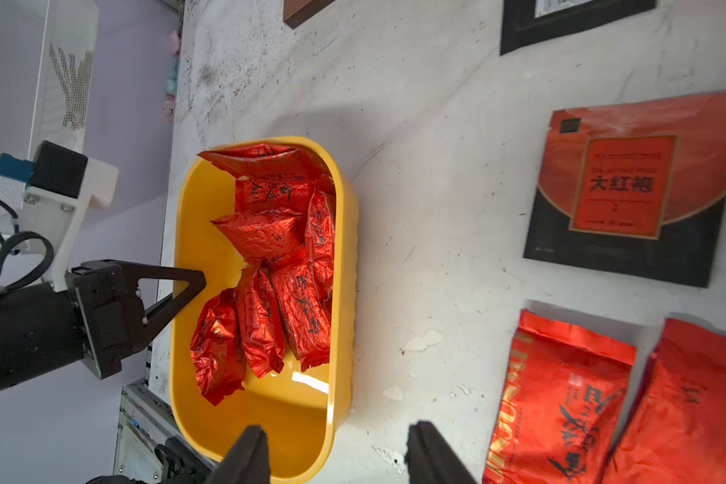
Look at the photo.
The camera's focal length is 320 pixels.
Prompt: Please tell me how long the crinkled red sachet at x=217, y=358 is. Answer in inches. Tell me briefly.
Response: Best guess, 3.4 inches.

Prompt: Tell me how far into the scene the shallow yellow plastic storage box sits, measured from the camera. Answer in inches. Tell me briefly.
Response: Its depth is about 12.0 inches.

